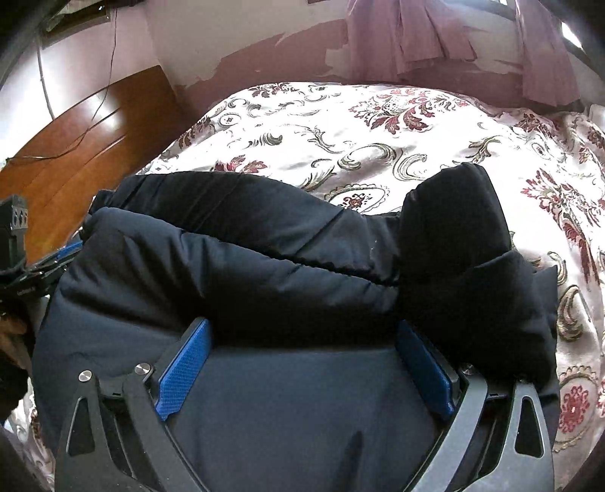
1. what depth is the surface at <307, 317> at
4.2 inches
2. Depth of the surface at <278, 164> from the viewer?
12.7 inches
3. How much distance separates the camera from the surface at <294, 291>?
4.1 inches
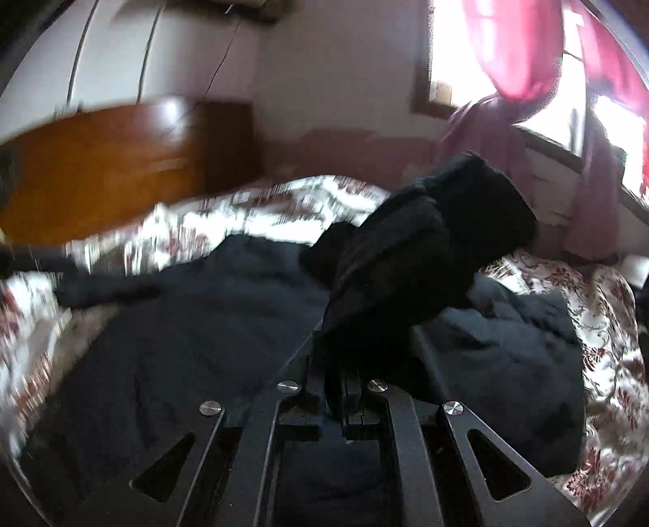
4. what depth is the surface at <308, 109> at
44.2 inches
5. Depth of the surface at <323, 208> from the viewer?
32.1 inches
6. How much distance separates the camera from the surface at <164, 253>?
22.1 inches
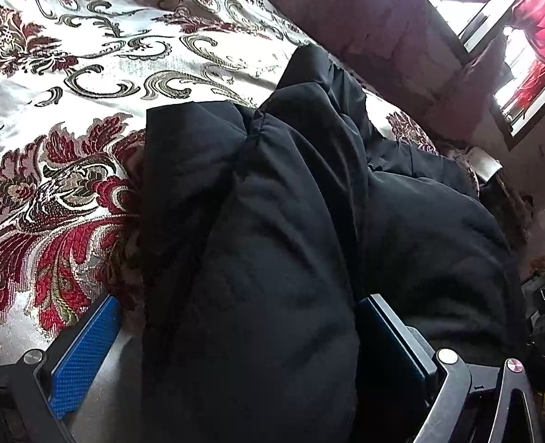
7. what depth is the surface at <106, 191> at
4.8 inches
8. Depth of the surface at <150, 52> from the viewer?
8.9 inches
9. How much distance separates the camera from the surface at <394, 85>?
41.7 inches
